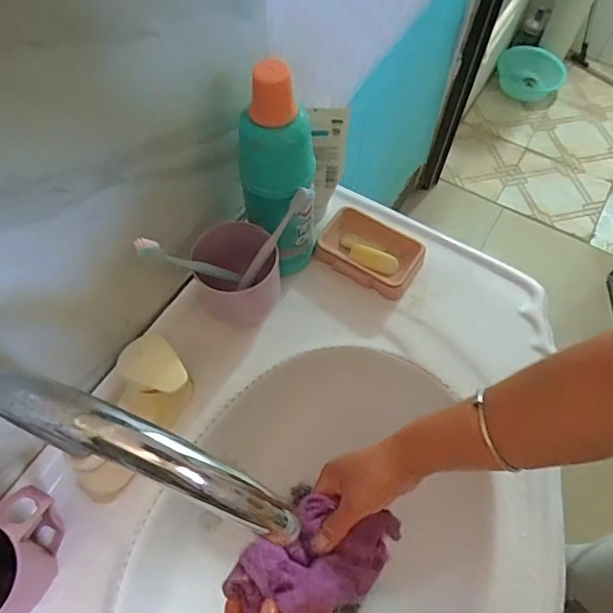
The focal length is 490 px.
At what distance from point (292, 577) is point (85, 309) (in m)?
0.291

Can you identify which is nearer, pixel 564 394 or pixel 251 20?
pixel 564 394

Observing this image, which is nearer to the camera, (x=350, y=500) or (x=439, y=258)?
(x=350, y=500)

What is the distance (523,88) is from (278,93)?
5.451 feet

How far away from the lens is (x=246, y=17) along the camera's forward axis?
0.452 meters

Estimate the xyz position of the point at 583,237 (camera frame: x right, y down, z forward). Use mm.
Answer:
(809, -200, 1444)

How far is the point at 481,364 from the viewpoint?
1.784ft

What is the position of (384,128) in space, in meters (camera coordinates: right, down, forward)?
(0.200, -0.459, 1.277)

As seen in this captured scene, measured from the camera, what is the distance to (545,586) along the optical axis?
0.445 m

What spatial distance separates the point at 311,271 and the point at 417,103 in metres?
0.855

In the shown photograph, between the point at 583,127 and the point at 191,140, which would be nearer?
the point at 191,140

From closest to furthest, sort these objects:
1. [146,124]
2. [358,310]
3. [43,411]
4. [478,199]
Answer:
1. [43,411]
2. [146,124]
3. [358,310]
4. [478,199]

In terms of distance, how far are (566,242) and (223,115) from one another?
126.2 centimetres

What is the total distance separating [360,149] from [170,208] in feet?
3.051

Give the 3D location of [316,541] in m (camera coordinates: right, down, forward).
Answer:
(0.009, 0.209, 0.439)

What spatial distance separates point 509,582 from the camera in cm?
45.2

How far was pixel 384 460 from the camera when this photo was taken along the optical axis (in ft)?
1.430

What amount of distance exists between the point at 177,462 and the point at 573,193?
1.659 m

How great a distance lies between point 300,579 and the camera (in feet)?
1.357

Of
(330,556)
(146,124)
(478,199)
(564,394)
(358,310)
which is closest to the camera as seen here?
(564,394)

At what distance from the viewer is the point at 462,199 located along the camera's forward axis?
1.534 metres

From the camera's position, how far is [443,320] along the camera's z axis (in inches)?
22.60

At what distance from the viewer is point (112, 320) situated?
473 millimetres
